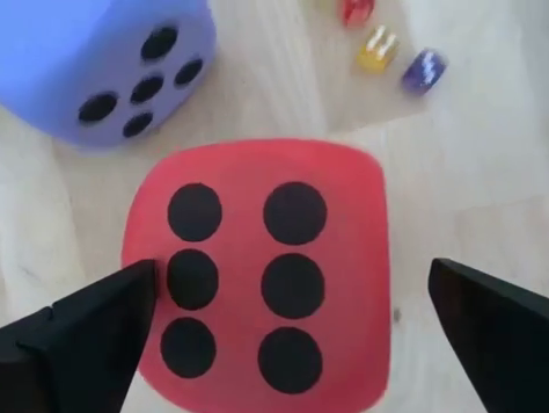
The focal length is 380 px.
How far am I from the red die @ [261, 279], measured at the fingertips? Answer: 0.011 metres
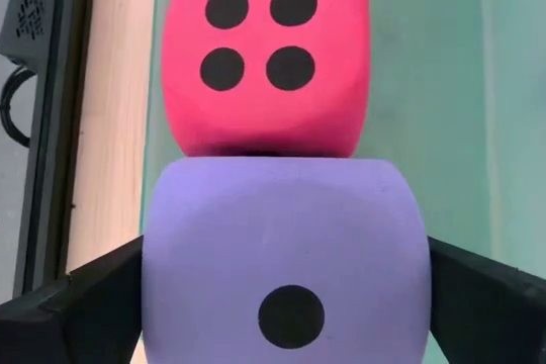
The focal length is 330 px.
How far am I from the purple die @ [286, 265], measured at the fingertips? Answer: 0.034 metres
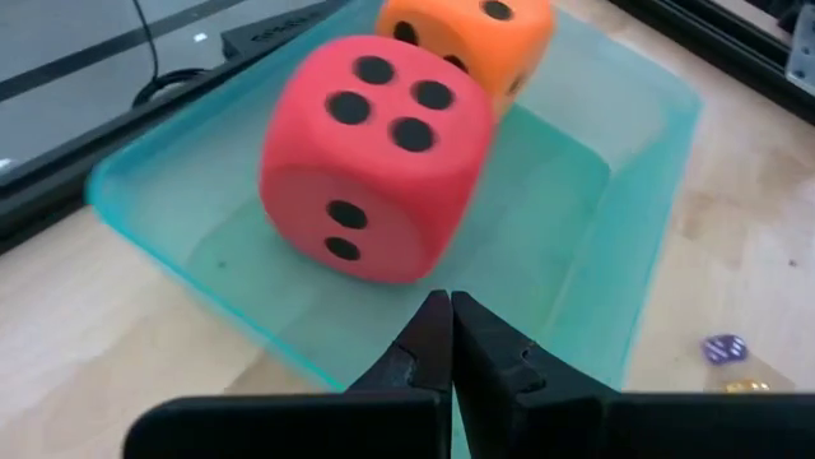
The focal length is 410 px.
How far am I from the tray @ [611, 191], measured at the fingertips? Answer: 0.212 metres
